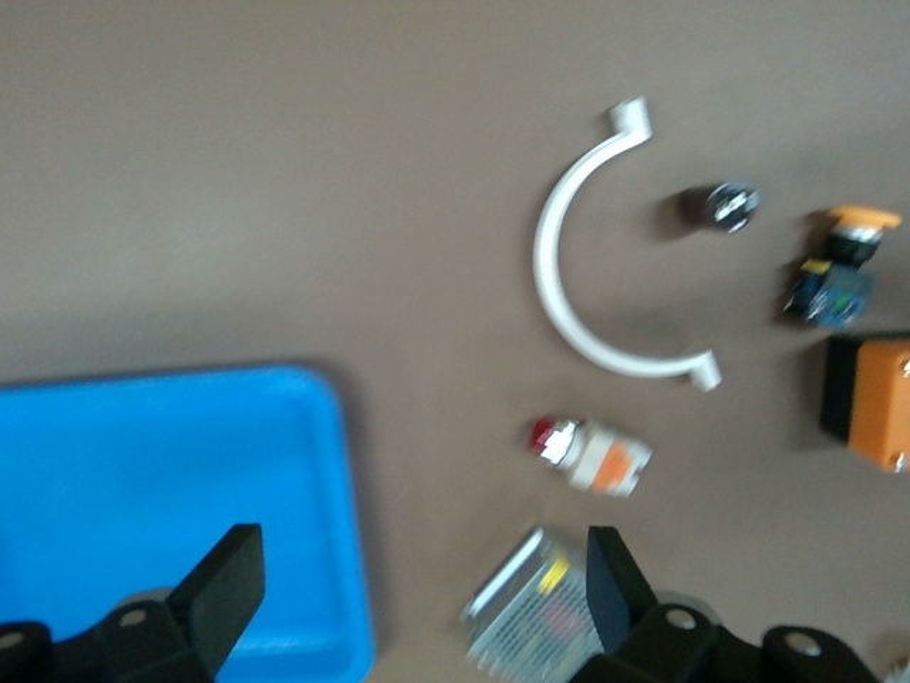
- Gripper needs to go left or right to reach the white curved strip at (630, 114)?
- right
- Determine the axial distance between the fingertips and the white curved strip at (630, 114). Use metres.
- 0.190 m
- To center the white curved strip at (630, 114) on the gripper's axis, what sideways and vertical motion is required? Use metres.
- 0.115 m right, then 0.190 m up
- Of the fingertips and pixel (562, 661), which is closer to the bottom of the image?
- pixel (562, 661)
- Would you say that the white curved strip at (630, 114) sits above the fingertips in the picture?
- yes
